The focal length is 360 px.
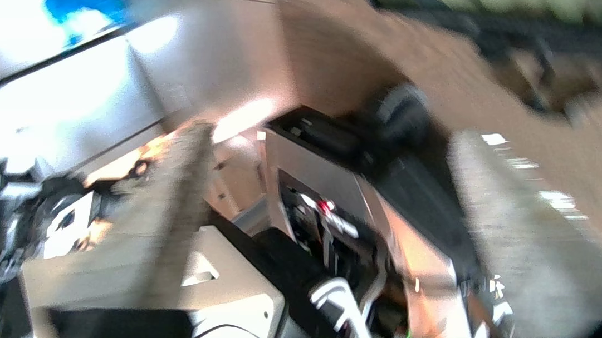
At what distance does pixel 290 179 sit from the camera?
647mm

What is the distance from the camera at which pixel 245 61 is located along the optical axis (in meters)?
1.114

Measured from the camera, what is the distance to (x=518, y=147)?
1.778ft

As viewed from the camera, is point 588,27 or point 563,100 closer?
point 588,27

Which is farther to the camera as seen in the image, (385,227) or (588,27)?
(385,227)

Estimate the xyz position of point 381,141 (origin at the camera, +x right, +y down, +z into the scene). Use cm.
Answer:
(11.9, -4.1, 53.3)

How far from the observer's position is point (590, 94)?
0.428m

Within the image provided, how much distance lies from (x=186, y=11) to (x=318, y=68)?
693mm

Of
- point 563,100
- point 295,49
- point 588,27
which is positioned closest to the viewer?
point 588,27

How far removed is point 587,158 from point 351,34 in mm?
436

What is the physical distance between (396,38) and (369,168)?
266 mm

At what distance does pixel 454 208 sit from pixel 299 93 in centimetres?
57.7

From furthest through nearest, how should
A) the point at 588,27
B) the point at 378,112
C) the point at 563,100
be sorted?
the point at 378,112, the point at 563,100, the point at 588,27

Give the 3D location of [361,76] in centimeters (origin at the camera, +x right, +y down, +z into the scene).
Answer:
(12.4, -19.0, 73.8)

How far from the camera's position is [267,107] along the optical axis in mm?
1161

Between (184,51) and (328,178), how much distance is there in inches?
48.51

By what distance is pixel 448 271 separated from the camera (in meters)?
0.461

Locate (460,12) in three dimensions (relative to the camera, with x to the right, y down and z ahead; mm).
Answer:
(143, -140, 317)

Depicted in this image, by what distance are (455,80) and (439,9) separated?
26.1 cm

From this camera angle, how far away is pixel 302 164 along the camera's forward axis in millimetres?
578

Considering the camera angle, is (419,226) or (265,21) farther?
(265,21)

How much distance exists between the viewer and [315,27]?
0.767m

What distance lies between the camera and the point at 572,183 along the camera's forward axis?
507 mm
